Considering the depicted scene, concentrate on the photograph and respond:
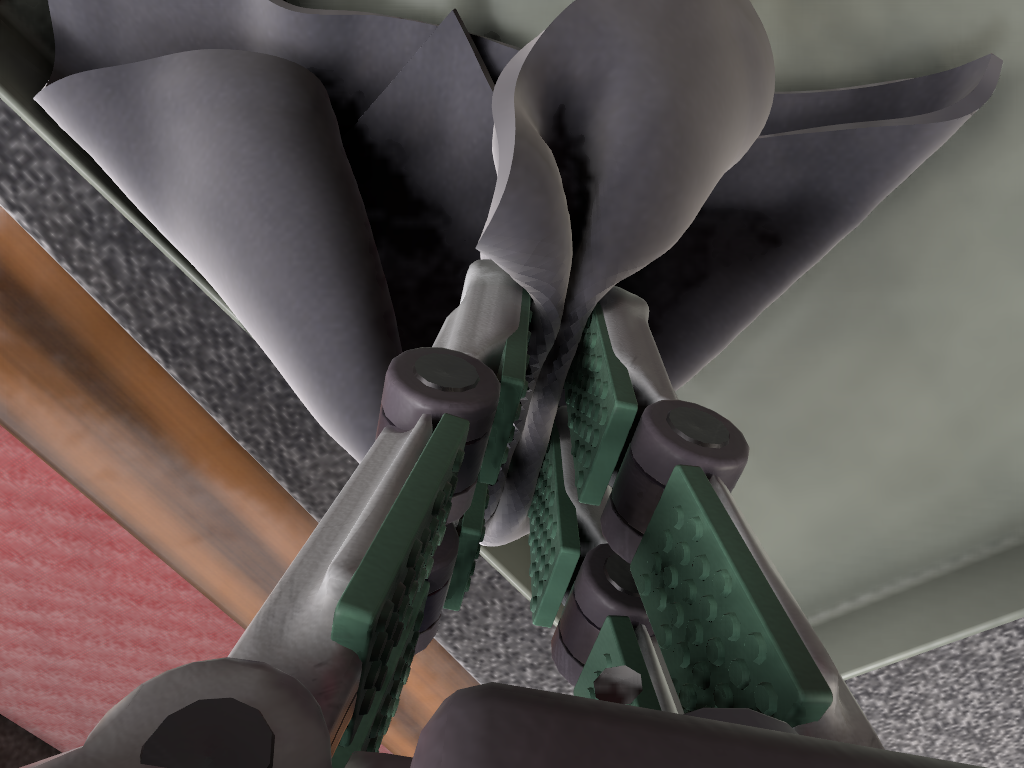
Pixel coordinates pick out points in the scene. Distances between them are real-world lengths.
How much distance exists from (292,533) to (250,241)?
255 millimetres

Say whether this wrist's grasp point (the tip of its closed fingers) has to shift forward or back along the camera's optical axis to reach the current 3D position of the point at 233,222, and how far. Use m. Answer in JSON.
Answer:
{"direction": "forward", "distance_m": 0.039}

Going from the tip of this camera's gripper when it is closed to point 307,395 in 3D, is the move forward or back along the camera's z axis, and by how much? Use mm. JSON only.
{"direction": "forward", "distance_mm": 31}

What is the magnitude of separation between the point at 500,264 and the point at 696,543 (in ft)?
0.194

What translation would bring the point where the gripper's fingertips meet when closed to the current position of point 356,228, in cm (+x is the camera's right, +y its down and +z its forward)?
(-4.4, -4.8, 4.0)

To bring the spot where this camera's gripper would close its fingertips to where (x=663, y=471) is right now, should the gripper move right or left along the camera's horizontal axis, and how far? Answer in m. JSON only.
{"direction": "right", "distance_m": 0.017}

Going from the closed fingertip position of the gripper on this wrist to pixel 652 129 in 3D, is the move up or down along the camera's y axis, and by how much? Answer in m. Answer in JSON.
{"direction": "up", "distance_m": 0.052}

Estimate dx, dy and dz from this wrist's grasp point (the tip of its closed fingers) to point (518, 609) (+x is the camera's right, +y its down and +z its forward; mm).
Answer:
(0, 119, 248)

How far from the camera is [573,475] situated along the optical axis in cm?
13.1

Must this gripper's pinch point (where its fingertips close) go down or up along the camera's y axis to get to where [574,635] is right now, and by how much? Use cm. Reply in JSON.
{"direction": "down", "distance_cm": 3.4}

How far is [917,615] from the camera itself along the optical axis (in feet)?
0.833

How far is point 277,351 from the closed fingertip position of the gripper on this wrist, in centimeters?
7.3

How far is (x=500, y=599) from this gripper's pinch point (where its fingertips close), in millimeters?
269

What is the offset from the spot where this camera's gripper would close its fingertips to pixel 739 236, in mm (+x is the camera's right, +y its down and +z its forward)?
(61, -49, 57)

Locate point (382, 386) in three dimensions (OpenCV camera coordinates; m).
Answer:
(-0.030, 0.001, 0.160)

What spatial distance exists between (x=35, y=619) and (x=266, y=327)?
171.6 cm

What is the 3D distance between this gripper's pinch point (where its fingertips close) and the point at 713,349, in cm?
7.1

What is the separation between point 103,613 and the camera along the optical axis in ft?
4.814

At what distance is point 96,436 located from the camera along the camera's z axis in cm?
35.7

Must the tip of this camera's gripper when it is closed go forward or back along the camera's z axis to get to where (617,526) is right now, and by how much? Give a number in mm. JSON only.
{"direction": "back", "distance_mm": 35}
